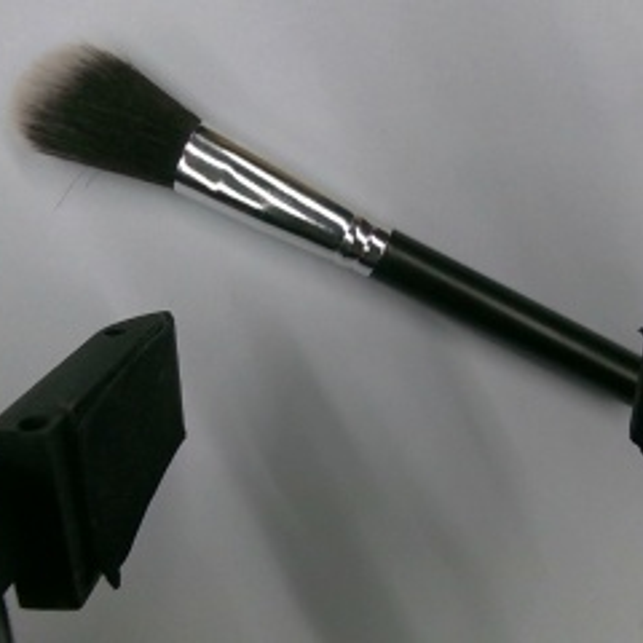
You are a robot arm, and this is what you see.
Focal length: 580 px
Would you mind estimating how wide the silver ferrule @ (223, 175) is? [millimeters] Approximately 11 millimetres.
From where this photo was taken, how far away is the silver ferrule @ (223, 175)? [millimeters] Looks like 121 millimetres.
Give an estimate of the distance between the makeup brush @ (103, 116) and the silver ferrule @ (223, 175). [millimeters] approx 25 millimetres
What would the silver ferrule @ (223, 175) measure tip to tip? [millimeters] Estimated 46 millimetres.
